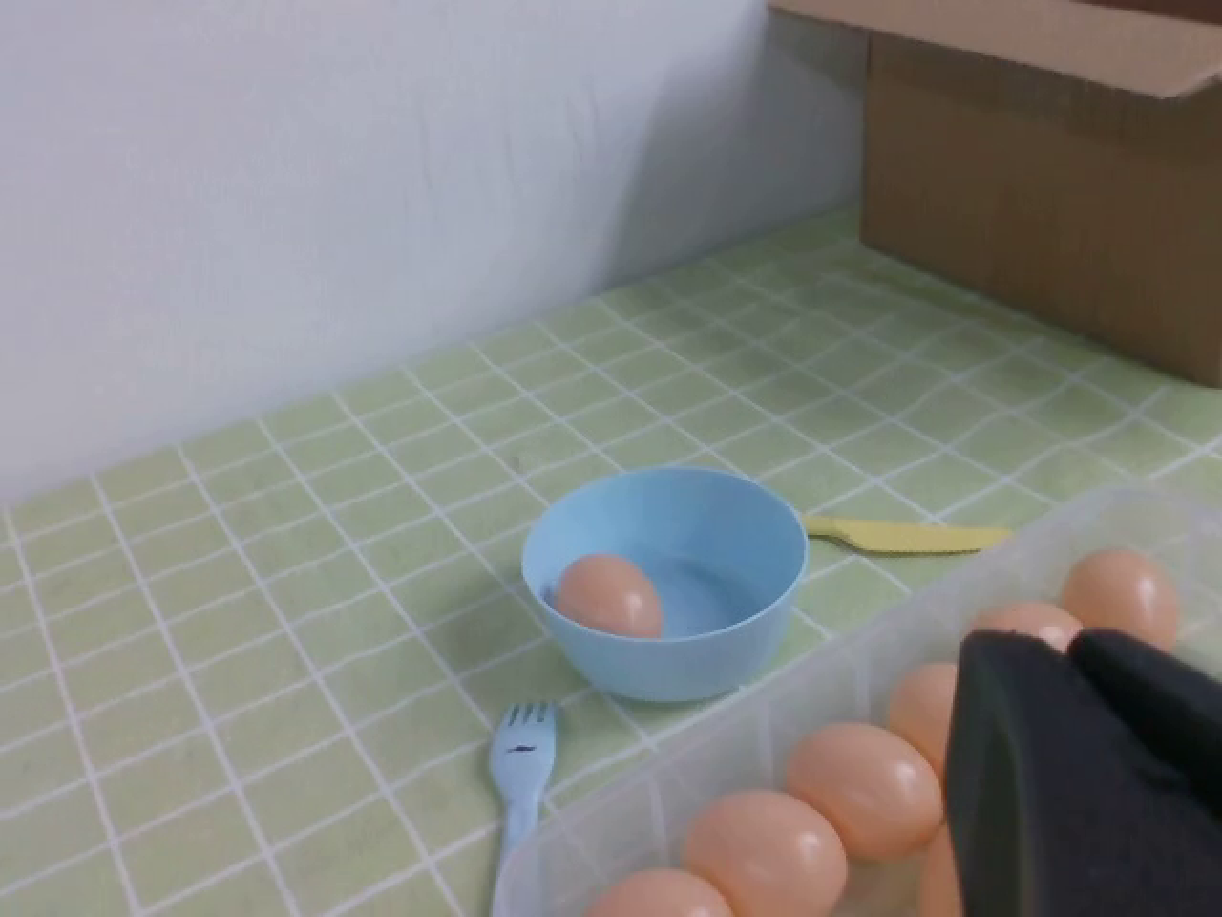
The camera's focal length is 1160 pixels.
Which one's further back, the blue fork @ (524, 744) or the cardboard box @ (1045, 132)?
The cardboard box.

How wide is the bowl @ (718, 543) where the fingers would close on it?
Roughly 11.5 cm.

Farther one, the egg @ (760, 845) or the bowl @ (718, 543)?
The bowl.

